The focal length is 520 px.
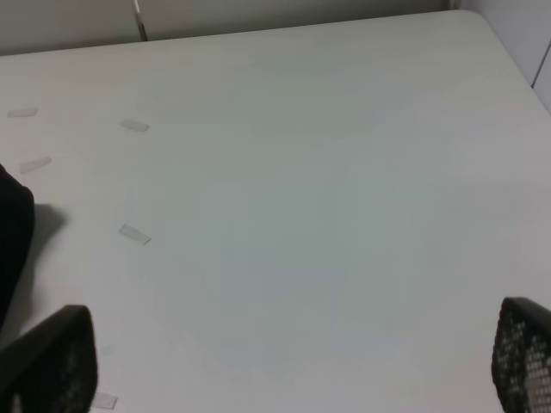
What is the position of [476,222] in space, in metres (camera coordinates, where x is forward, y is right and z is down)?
(0.465, 0.175, 0.014)

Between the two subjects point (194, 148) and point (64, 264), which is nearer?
point (64, 264)

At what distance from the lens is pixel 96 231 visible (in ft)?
1.555

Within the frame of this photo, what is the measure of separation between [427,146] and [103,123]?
0.343 metres

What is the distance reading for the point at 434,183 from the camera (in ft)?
1.631

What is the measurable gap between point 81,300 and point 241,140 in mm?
224

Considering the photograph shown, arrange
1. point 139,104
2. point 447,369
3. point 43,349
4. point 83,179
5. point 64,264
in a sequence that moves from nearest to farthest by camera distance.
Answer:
point 43,349 → point 447,369 → point 64,264 → point 83,179 → point 139,104

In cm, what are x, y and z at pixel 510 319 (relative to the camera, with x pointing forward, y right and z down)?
(10.4, 4.6, 2.2)

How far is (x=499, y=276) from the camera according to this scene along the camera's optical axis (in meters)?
0.427

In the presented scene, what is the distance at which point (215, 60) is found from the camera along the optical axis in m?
0.642

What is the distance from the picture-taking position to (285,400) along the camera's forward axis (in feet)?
1.213

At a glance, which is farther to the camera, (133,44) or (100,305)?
(133,44)

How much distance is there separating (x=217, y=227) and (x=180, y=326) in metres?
0.099

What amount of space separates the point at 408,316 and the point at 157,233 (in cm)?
22.6

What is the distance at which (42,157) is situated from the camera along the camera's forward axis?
0.539m

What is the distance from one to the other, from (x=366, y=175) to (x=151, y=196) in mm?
207

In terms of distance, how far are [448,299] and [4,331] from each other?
1.139 feet

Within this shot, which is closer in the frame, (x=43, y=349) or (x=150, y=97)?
(x=43, y=349)

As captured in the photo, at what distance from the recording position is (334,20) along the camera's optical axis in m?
0.716

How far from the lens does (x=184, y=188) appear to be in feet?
1.658

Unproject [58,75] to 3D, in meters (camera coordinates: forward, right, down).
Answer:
(0.634, -0.262, -0.158)

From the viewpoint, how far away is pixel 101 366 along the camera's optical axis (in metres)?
0.390

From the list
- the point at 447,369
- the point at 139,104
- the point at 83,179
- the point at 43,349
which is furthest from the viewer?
the point at 139,104
